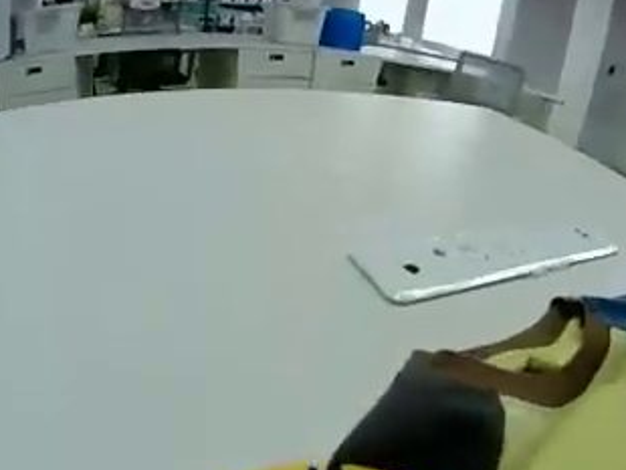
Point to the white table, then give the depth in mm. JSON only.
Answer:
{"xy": [61, 341], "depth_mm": 174}

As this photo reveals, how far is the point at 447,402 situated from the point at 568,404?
0.086m

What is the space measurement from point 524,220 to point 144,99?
568mm

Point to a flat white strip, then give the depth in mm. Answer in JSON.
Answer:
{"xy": [479, 259], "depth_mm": 292}

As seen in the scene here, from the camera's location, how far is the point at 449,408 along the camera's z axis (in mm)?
131

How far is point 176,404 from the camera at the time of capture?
0.509ft

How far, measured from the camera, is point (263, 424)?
0.504 feet

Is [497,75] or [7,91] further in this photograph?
[497,75]

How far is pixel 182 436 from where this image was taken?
14.3 cm

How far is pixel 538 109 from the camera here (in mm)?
3361

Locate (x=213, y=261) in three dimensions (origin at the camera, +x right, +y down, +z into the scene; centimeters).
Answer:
(-5.9, 1.5, 24.8)

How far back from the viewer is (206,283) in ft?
0.751

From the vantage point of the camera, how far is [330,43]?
91.86 inches

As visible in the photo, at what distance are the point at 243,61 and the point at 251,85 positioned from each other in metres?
0.135

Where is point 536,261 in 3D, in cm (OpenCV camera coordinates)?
(17.6, 1.7, 30.3)

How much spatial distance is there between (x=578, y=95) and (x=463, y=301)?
459.9cm

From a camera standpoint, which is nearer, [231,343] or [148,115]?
[231,343]

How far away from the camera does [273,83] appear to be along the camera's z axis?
2.095 meters

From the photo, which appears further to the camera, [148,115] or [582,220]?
[148,115]
